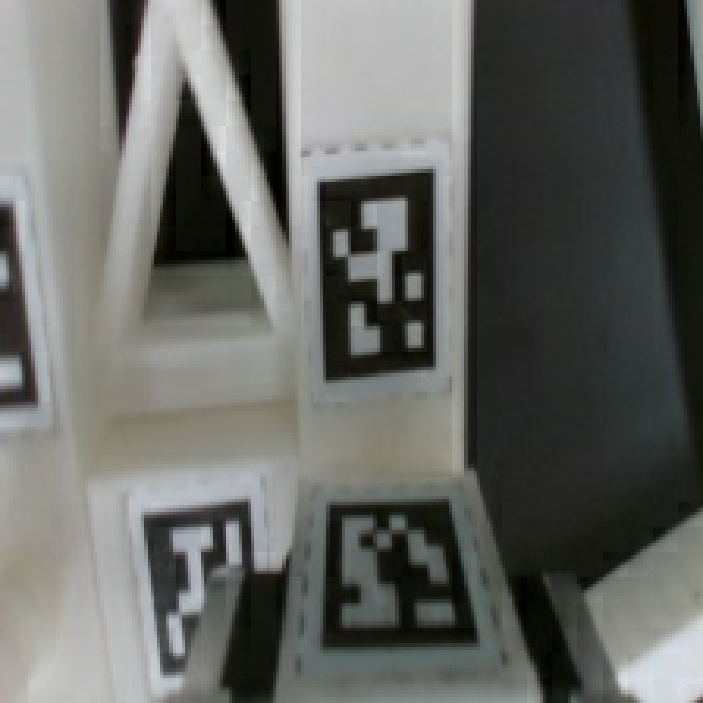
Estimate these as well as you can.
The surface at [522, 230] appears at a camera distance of 0.18 m.
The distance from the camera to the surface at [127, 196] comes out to 0.10 m.
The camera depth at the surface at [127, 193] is 0.10 m.
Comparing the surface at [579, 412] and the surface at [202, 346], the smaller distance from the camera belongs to the surface at [202, 346].
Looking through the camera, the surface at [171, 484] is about 0.10 m away.
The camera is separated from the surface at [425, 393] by 0.10 m.
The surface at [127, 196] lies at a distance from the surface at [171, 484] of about 0.03 m.
